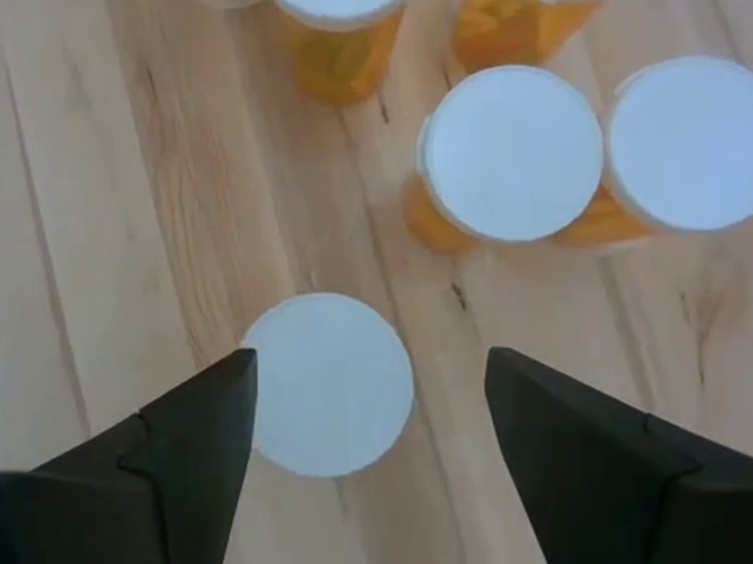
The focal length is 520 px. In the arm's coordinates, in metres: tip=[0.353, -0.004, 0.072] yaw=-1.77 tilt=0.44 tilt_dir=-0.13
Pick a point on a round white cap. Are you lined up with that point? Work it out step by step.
Round white cap: at (700, 128)
Spot straight below the gripper: (368, 359)
Error right in the image: about 0.084 m
Error up in the image: about 0.058 m
Image right, in the arm's axes = (cos(yaw), sin(yaw)) = (cos(-1.77), sin(-1.77)) = (-0.198, -0.980)
Image up, in the arm's axes = (-sin(yaw), cos(yaw)) = (0.980, -0.198)
Move = error right * image right + error up * image up = 0.084 * (-0.198, -0.980) + 0.058 * (0.980, -0.198) = (0.040, -0.094) m
New position = tip + move = (0.353, -0.004) + (0.040, -0.094) = (0.393, -0.098) m
Distance to move = sqrt(0.040^2 + (-0.094)^2) = 0.102 m
Lined up (within 0.02 m)? 0.102 >= 0.02, so no
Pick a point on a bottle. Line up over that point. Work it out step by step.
Bottle: at (342, 20)
Spot straight below the gripper: (368, 359)
Error right in the image: about -0.006 m
Error up in the image: about 0.087 m
Image right, in the arm's axes = (cos(yaw), sin(yaw)) = (cos(-1.77), sin(-1.77)) = (-0.198, -0.980)
Image up, in the arm's axes = (-sin(yaw), cos(yaw)) = (0.980, -0.198)
Move = error right * image right + error up * image up = -0.006 * (-0.198, -0.980) + 0.087 * (0.980, -0.198) = (0.086, -0.011) m
New position = tip + move = (0.353, -0.004) + (0.086, -0.011) = (0.439, -0.015) m
Distance to move = sqrt(0.086^2 + (-0.011)^2) = 0.087 m
Lined up to begin with (within 0.02 m)? 0.087 >= 0.02, so no
